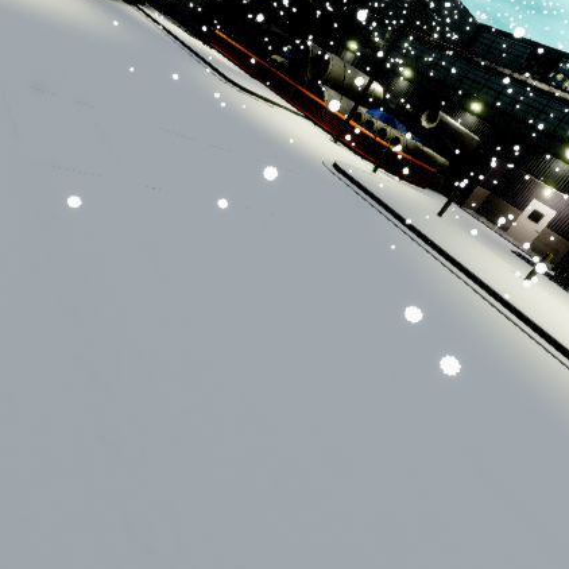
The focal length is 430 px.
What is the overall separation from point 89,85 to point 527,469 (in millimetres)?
10340

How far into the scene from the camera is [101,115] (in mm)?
7885

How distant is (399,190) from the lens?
1772 cm

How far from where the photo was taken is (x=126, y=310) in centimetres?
404

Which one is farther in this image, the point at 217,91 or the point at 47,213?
the point at 217,91

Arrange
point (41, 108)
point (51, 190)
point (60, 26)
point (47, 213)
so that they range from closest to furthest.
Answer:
point (47, 213) → point (51, 190) → point (41, 108) → point (60, 26)

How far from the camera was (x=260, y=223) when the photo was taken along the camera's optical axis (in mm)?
7568

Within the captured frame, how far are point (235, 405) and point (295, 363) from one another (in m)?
1.11

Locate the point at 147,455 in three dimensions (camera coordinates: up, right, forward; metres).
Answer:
(-1.15, -0.94, 3.07)

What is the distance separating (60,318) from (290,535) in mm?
2417

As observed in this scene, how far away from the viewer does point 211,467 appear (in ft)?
10.7

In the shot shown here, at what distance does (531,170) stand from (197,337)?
24.9m

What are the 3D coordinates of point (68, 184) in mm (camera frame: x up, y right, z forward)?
(1281, -2735, 5297)

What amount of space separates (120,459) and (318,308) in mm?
3616

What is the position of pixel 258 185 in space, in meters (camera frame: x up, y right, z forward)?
(2.21, -0.59, 9.31)

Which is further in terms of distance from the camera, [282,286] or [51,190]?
[282,286]

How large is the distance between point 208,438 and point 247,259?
10.3ft

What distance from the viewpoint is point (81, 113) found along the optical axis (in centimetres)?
742

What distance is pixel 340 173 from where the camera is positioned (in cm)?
1509

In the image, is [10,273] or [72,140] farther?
[72,140]

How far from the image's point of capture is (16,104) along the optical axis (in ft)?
20.9

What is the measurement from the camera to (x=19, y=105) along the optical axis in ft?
21.0

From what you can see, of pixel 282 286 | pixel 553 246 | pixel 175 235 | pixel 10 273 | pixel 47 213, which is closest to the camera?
pixel 10 273
